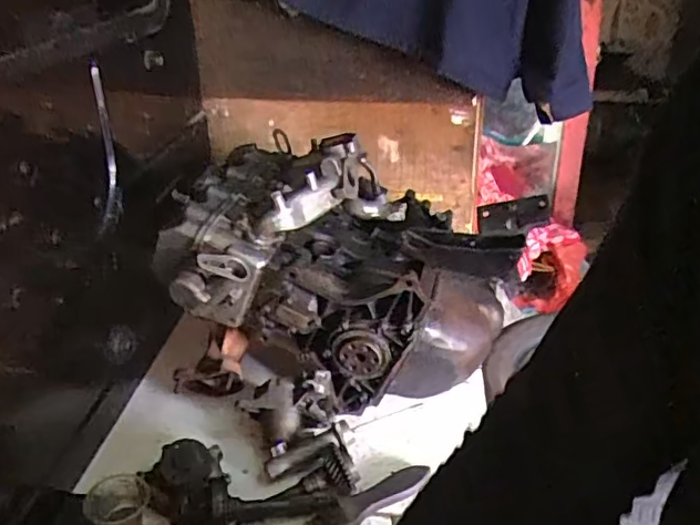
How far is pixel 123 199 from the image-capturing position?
89.4cm

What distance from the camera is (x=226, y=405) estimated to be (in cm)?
96.9

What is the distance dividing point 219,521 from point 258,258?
1.110 feet

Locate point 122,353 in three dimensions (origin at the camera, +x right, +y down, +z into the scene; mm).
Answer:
(-340, 137, 946)

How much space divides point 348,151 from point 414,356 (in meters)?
0.33

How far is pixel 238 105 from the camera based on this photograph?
1.18 m

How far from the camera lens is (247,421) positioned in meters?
0.93

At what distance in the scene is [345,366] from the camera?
0.89 meters

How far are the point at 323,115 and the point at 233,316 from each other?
0.45 meters

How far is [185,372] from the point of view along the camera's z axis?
3.196ft

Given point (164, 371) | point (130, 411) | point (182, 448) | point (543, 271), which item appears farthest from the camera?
point (543, 271)

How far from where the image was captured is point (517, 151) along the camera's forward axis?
244.9cm

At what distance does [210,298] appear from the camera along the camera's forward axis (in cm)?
84.3

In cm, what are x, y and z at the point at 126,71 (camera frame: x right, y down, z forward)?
(-36.7, -31.5, 105.0)

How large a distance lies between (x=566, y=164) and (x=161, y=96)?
1642 mm

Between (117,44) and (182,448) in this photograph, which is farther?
(117,44)

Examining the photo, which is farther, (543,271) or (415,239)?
(543,271)

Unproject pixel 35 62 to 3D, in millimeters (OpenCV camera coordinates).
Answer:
(-403, -257, 823)

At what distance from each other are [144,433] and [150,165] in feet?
1.35

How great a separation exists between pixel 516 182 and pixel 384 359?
175.2cm

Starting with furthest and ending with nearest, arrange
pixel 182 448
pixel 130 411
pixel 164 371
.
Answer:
1. pixel 164 371
2. pixel 130 411
3. pixel 182 448

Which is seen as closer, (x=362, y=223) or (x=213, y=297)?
(x=213, y=297)

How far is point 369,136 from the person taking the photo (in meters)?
1.19
